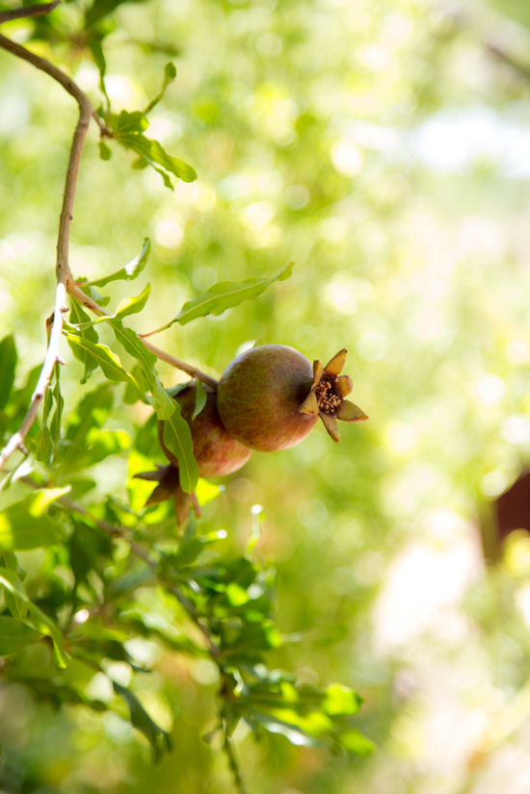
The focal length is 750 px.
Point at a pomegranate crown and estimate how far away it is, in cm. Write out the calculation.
Position in the image: (331, 396)
Edge pixels: (332, 357), (336, 441)
Apparent size = sqrt((336 - 332)^2 + (441 - 357)^2) = 84 px
Physical size ≈ 3.8 cm
Depth = focal length * physical size / apparent size = 750 * 3.8 / 84 = 33.9 cm
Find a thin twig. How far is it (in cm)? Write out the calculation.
Position in the image: (147, 344)
Edge pixels: (68, 288), (215, 388)
Apparent size = sqrt((215 - 68)^2 + (388 - 288)^2) = 178 px
Physical size ≈ 7.8 cm
Depth = focal length * physical size / apparent size = 750 * 7.8 / 178 = 32.9 cm
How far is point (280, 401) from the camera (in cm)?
33.0
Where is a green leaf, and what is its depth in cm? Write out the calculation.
Position in the image: (227, 296)
Edge pixels: (170, 323), (291, 270)
Apparent size = sqrt((291 - 170)^2 + (323 - 270)^2) = 132 px
Physical size ≈ 6.2 cm
Depth = focal length * physical size / apparent size = 750 * 6.2 / 132 = 35.2 cm
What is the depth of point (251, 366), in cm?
33.5
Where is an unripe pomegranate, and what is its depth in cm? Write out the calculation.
Position in the image: (282, 397)
Edge pixels: (217, 400), (350, 391)
Apparent size = sqrt((350 - 217)^2 + (400 - 391)^2) = 133 px
Physical size ≈ 5.9 cm
Depth = focal length * physical size / apparent size = 750 * 5.9 / 133 = 33.3 cm
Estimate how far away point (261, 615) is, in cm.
43.5
